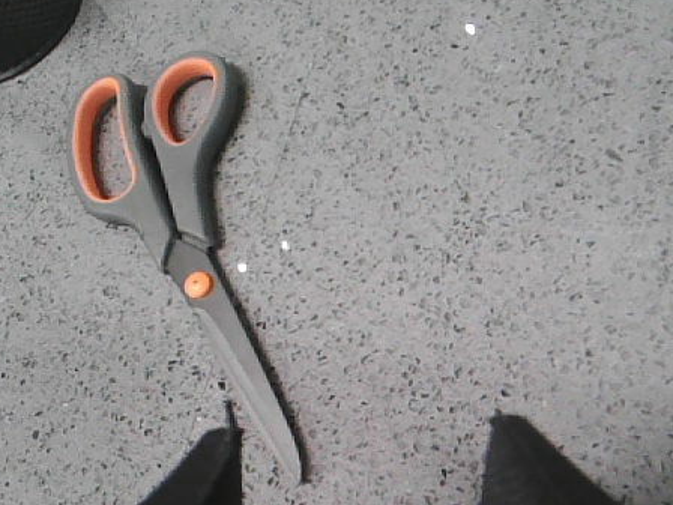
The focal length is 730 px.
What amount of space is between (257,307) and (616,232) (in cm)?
12.4

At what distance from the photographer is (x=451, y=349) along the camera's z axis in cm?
23.1

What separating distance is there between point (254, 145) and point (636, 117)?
14.4 centimetres

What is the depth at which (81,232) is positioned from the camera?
1.012ft

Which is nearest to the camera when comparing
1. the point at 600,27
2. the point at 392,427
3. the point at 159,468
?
the point at 392,427

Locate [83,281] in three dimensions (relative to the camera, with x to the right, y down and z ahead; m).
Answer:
(-0.100, 0.012, 0.296)

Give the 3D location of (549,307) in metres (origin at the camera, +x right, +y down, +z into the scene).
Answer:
(0.066, 0.017, 0.227)

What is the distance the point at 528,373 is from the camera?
8.65 inches

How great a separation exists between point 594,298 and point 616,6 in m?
0.12

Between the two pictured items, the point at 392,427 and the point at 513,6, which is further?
the point at 513,6

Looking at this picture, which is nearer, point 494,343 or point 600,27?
point 494,343

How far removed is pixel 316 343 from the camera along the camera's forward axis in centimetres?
24.9

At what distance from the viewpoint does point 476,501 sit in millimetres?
208

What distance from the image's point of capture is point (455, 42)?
0.948 feet

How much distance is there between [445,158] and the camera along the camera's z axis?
265 mm

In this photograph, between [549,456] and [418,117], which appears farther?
[418,117]

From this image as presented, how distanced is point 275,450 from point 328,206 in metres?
0.09

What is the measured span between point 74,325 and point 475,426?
0.525ft

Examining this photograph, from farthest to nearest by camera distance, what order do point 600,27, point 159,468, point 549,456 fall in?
point 600,27, point 159,468, point 549,456

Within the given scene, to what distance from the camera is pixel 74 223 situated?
0.31 meters

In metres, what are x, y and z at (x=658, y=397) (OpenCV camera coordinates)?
(0.091, 0.041, 0.204)

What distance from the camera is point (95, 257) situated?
299 millimetres
